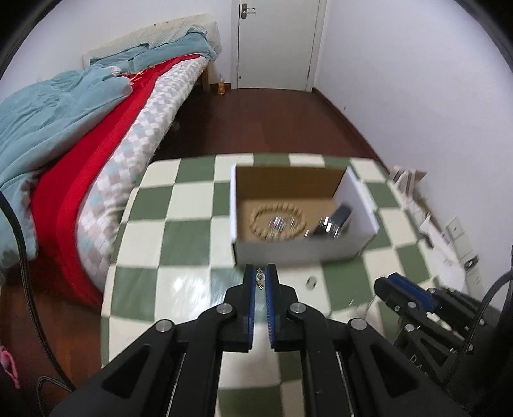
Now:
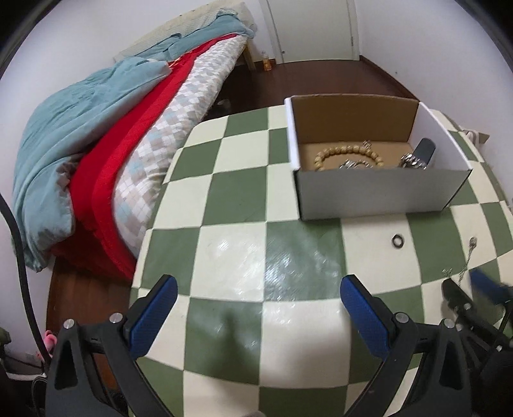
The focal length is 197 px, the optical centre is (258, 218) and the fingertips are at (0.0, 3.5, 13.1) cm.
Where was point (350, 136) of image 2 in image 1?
[283, 193]
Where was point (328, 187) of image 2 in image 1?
[256, 249]
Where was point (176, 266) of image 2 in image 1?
[140, 300]
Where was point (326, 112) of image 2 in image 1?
[263, 178]
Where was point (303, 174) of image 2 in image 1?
[239, 245]
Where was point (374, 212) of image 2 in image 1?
[293, 261]
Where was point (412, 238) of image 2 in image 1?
[325, 280]
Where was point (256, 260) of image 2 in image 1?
[204, 297]
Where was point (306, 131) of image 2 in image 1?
[245, 190]
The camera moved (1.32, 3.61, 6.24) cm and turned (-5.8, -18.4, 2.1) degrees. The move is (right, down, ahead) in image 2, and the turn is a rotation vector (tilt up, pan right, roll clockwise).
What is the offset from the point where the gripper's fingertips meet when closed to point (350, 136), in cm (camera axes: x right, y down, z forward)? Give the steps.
Match in image 1: (283, 193)
Lens distortion: too large to triangulate
Depth ≈ 22.5 cm
Right of the camera ≈ 12.3 cm
Down from the camera ≈ -10.9 cm
From the fingertips = (right, down, depth) - fingertips = (12.3, -10.9, 22.5) - (0.0, 3.5, 13.1) = (12.3, -14.4, 9.4) cm
Between the fingers? no
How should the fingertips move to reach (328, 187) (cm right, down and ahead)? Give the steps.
Match in image 1: (256, 249)
Lens distortion: small
With the camera's turn undone = (256, 249) rotated by (5.8, 18.4, -2.1) degrees = (322, 229)
Shift in y = 229 - 187 = 42 px
Pixels from centre = 229 - 218 = 11 px
Depth = (focal length * move down - pixels from centre * move ahead) / shift = (197 * 3.61 - 11 * 6.24) / 42 = (711.17 - 68.64) / 42 = 642.53 / 42 = 15.3 cm
Right of the camera ≈ 5.8 cm
Down from the camera ≈ -2.5 cm
From the fingertips = (right, down, depth) - fingertips = (5.8, -2.5, 15.3) - (0.0, 3.5, 13.1) = (5.8, -6.0, 2.2) cm
Between the fingers? no
